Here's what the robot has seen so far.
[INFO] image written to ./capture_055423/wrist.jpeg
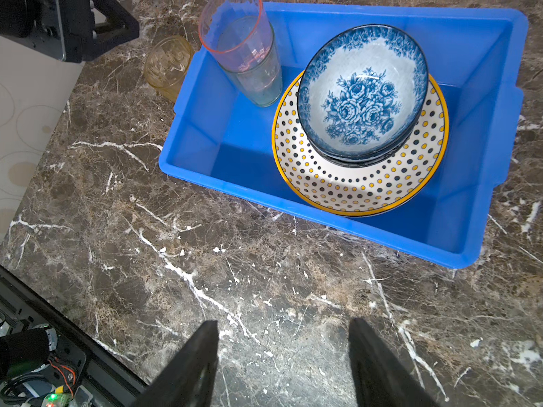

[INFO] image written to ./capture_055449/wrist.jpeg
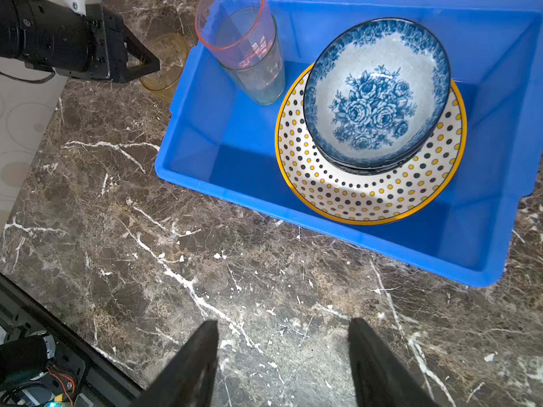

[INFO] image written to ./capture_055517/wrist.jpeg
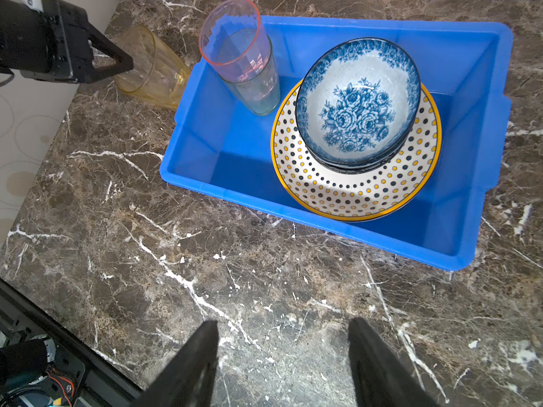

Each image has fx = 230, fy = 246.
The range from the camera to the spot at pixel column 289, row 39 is 32 cm.
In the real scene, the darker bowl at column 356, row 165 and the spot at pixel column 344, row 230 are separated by 6 cm, point to point.
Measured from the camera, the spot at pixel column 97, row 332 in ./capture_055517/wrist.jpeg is 41 cm away.
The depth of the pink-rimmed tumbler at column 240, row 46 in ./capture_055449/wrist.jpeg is 25 cm.
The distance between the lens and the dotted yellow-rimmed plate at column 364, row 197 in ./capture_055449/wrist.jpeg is 27 cm.
